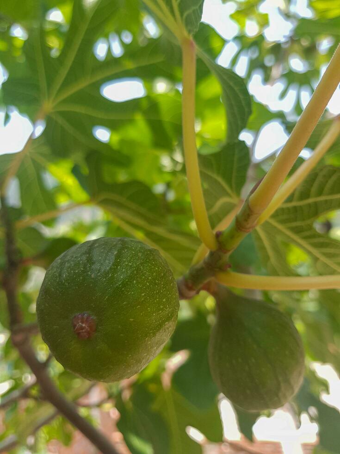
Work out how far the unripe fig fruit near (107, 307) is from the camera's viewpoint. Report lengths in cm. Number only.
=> 18.5
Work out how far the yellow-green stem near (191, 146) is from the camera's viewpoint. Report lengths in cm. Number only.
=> 21.1
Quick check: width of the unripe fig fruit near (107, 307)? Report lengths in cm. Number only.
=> 4.4
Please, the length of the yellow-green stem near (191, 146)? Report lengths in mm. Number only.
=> 70
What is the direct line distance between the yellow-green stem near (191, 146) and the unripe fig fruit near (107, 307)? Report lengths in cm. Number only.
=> 6.2
